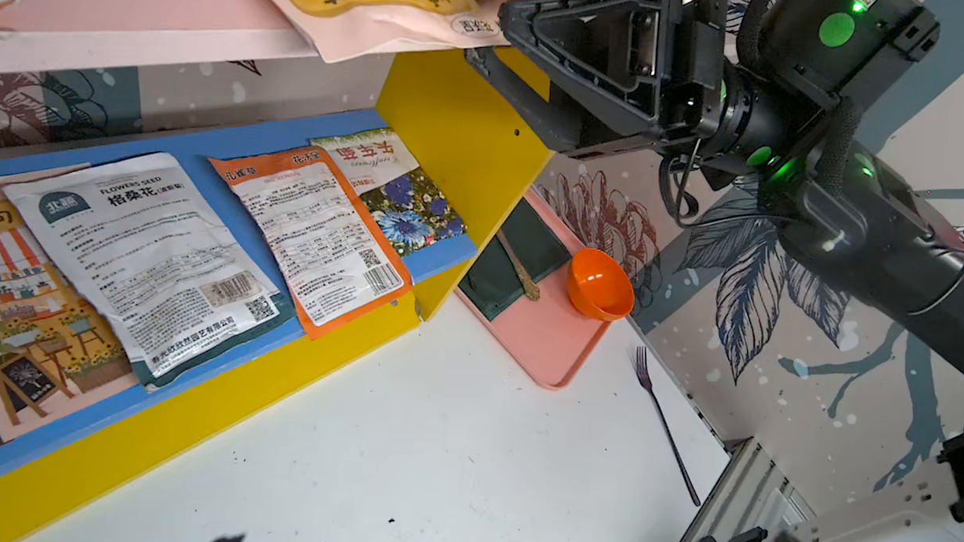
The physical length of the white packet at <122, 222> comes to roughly 6.6 in.
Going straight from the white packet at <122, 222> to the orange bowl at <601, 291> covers 23.7 in.
